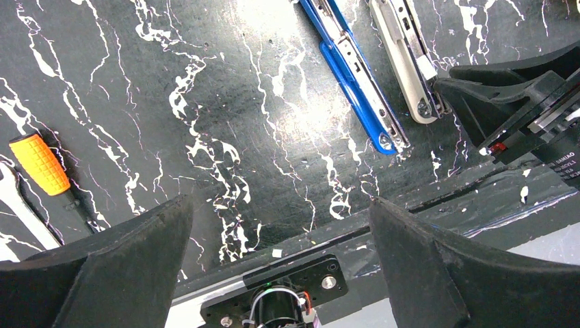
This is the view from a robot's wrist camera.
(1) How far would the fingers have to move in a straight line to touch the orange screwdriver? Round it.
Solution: I'd put it at 28 cm.
